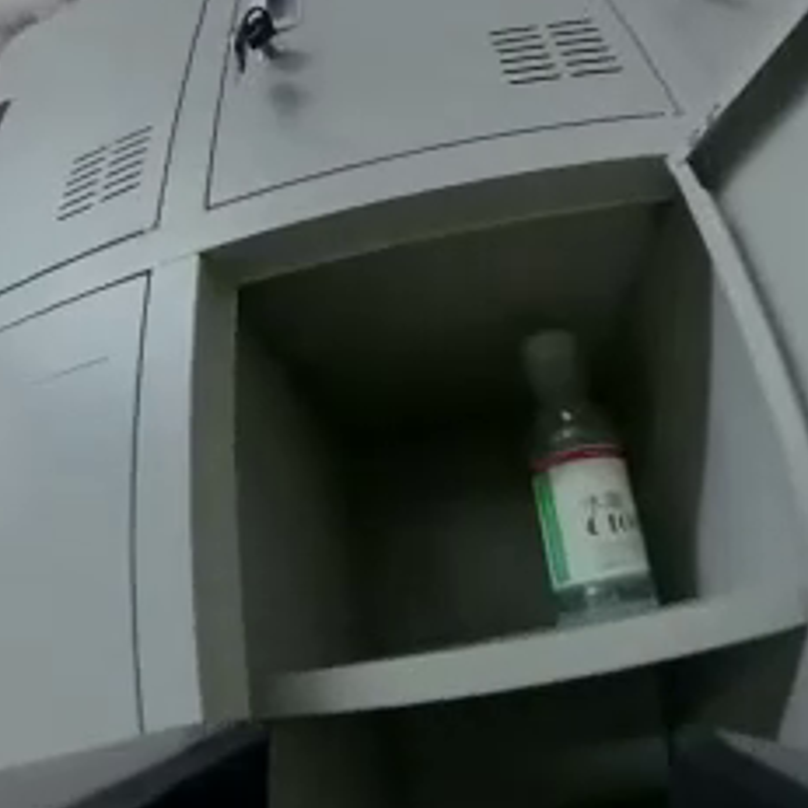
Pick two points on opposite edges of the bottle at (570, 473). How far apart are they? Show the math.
Physical span ≈ 5.9 cm
Edges: (534, 482), (623, 462)
Apparent span = √((623 − 534)² + (482 − 462)²) = 91 px
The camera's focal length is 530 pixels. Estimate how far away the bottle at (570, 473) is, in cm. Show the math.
Depth = focal length × physical span ÷ apparent span = 530 × 5.9 ÷ 91 = 34.4 cm
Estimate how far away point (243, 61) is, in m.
0.267
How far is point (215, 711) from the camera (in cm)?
19.2
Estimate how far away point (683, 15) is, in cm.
26.2
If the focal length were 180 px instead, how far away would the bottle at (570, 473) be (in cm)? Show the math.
Depth = focal length × physical span ÷ apparent span = 180 × 5.9 ÷ 91 = 11.7 cm
